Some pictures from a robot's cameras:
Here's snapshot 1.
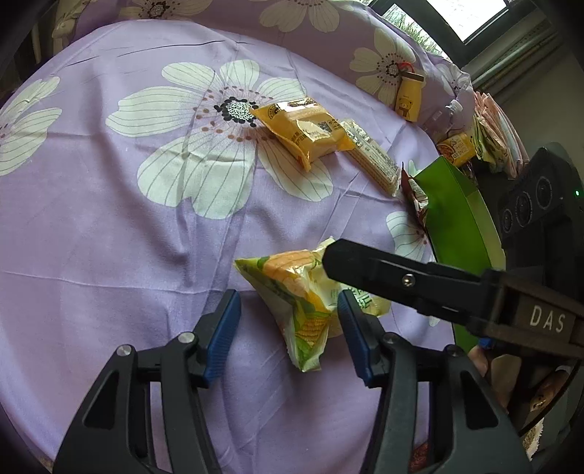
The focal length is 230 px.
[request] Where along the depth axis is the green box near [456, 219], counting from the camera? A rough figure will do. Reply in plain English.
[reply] Depth: 0.23m.
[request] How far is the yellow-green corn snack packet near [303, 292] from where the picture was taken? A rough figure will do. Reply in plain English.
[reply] 0.11m or so.
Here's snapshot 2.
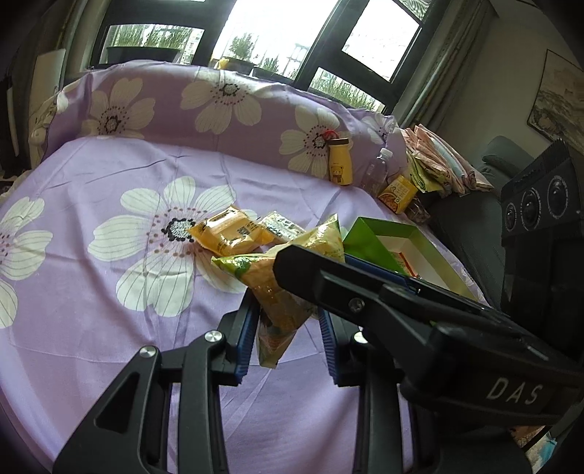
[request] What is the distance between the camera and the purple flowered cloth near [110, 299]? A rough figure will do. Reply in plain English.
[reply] The camera is 0.16m from the purple flowered cloth near [110, 299].
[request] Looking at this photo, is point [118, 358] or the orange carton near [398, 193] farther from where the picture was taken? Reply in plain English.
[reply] The orange carton near [398, 193], it's more distant.
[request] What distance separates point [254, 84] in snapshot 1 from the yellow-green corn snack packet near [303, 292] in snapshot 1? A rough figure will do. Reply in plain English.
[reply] Around 0.26m, point to point.
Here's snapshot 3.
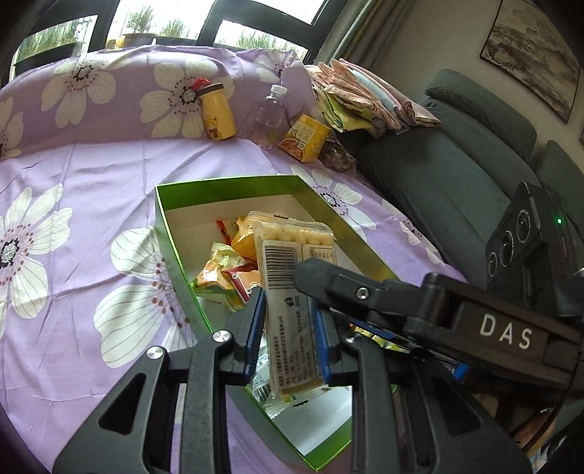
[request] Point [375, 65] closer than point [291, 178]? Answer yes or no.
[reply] No
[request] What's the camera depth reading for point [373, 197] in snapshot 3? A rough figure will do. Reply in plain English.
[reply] Its depth is about 0.59m.
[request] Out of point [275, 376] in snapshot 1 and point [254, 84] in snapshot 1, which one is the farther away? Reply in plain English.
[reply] Point [254, 84] in snapshot 1, by depth.
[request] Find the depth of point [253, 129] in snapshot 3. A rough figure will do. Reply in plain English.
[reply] That's 0.52m.
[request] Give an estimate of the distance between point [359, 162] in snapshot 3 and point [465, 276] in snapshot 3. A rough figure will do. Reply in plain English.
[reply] Straight line: 0.55m.
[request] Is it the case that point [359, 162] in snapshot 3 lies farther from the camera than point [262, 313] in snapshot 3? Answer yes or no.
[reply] Yes
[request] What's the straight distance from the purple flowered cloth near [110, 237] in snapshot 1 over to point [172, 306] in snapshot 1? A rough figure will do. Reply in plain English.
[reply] Estimated: 0.06m.
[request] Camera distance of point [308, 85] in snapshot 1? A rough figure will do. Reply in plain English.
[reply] About 0.29m.
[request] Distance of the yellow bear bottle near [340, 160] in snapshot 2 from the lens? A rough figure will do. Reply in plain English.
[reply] The camera is 0.63m from the yellow bear bottle near [340, 160] in snapshot 2.
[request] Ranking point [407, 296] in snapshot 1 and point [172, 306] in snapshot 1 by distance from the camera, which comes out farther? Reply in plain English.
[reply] The more distant is point [172, 306] in snapshot 1.
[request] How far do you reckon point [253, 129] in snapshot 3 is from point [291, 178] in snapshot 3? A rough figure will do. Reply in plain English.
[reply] Roughly 0.30m in a straight line.
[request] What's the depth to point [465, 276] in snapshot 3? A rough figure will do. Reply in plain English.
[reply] It's roughly 0.52m from the lens.
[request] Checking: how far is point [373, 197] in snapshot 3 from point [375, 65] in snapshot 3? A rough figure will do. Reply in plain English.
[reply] Close to 1.08m.
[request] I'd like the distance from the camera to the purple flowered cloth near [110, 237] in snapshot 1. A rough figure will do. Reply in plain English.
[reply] Its depth is about 0.10m.
